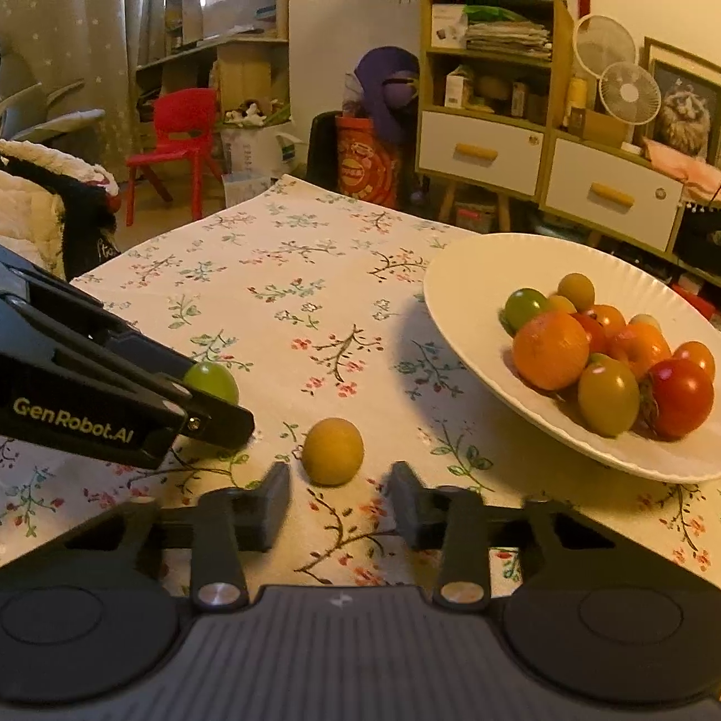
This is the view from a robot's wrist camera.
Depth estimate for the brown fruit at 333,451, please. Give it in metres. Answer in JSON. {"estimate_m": 0.156}
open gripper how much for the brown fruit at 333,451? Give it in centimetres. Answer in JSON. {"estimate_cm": 2.5}
